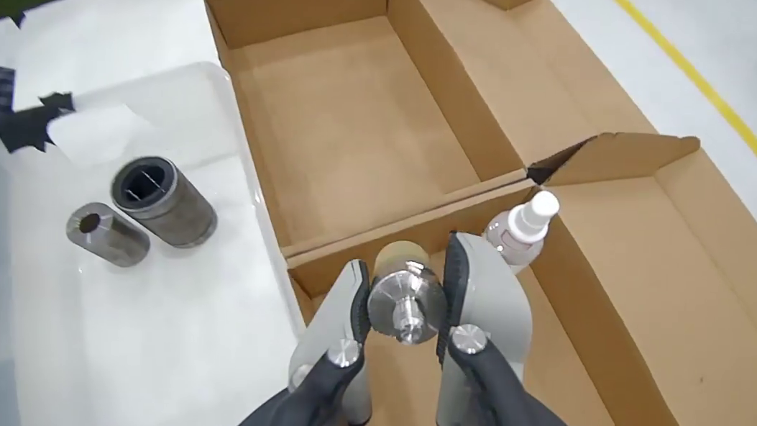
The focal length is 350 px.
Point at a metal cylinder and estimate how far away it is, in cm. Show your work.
Pixel: (134, 188)
Opposite edges: (146, 228), (184, 176)
Size in pixels = sqrt((184 - 146)**2 + (228 - 176)**2) = 64 px
True size ~ 5.1 cm
Distance from the camera = focal length * true size / size in pixels = 350 * 5.1 / 64 = 27.9 cm
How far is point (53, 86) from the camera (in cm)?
36.5
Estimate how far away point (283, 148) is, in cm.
35.3
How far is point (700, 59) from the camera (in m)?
1.57
